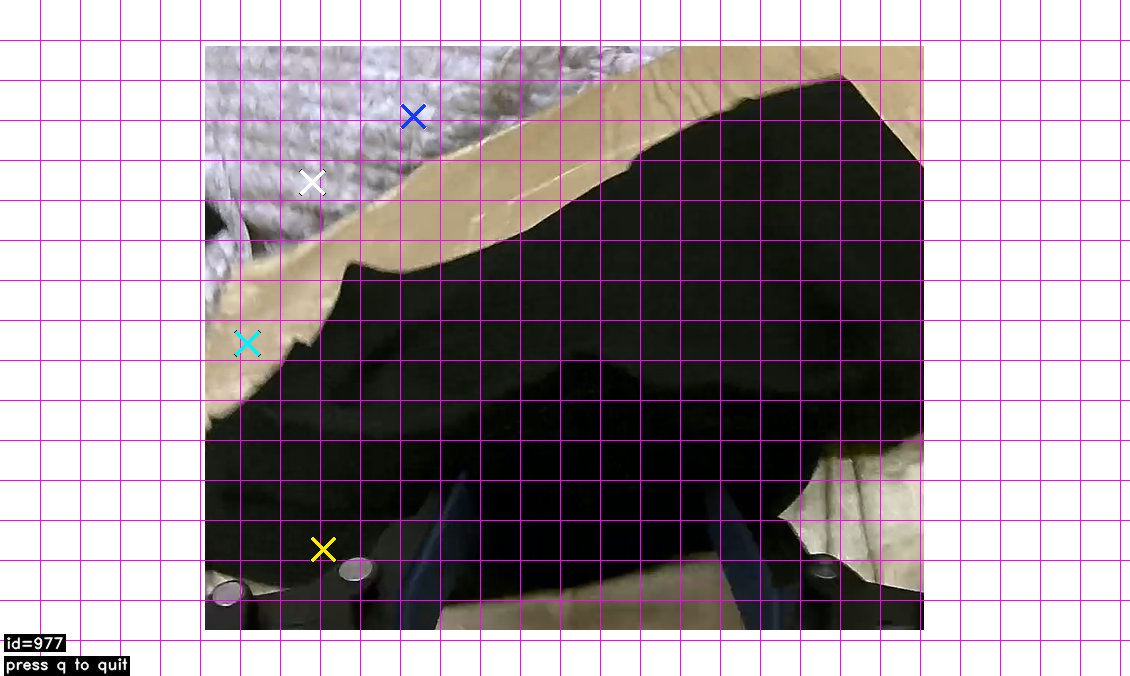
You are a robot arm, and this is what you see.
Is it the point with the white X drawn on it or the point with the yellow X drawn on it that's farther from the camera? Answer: the point with the white X drawn on it
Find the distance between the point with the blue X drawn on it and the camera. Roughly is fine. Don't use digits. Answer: nineteen inches
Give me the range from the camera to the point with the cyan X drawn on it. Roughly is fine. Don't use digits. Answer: nineteen inches
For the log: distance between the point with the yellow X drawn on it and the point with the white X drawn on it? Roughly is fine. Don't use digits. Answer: twenty-one inches
